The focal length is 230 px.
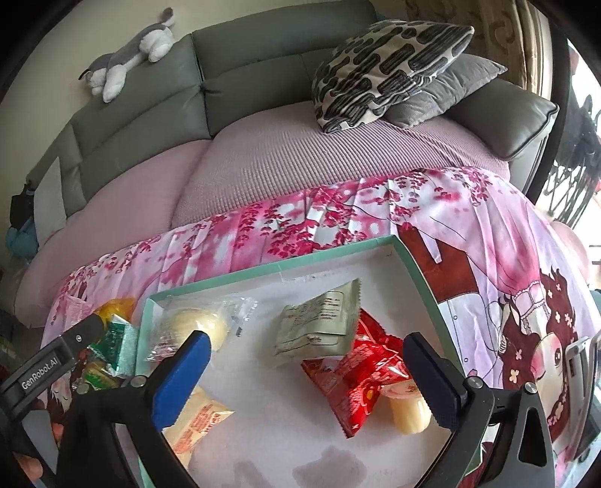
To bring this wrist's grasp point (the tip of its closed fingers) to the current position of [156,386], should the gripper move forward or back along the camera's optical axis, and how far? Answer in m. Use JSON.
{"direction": "back", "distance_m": 0.068}

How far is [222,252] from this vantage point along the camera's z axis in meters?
0.277

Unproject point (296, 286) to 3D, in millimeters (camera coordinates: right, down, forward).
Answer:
(-8, 22, 232)

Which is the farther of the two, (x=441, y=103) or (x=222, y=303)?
(x=441, y=103)

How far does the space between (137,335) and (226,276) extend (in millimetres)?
130

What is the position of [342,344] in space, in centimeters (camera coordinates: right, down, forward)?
(2.4, 5.1, 14.0)

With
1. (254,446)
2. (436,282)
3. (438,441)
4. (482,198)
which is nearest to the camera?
(438,441)

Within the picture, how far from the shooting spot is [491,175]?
0.288 metres

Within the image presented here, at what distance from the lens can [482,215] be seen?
0.242 meters

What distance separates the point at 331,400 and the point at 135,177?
84.7cm

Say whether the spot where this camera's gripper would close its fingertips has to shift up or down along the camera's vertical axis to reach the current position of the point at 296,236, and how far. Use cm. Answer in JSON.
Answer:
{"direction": "up", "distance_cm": 7.0}

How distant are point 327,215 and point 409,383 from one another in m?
0.216

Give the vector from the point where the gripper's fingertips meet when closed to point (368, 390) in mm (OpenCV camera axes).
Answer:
(41, 47, 3)

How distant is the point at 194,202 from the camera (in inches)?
15.51

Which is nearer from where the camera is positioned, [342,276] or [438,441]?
[438,441]

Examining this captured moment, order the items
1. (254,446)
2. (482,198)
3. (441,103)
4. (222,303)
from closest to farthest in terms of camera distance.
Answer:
(254,446) → (222,303) → (482,198) → (441,103)

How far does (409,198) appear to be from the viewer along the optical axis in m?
0.282

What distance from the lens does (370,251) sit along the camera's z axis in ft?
0.733

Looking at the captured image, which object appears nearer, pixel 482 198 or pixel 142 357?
pixel 142 357

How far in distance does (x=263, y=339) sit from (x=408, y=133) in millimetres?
449

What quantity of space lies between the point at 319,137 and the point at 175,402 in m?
0.464

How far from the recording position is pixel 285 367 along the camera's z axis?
0.186 metres

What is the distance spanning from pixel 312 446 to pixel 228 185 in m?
0.405

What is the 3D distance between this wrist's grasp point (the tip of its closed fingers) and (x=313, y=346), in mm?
28

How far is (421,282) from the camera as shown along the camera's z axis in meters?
0.185

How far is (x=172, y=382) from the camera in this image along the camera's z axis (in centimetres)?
6.7

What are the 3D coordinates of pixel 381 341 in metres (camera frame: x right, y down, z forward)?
(0.051, 0.050, 0.141)
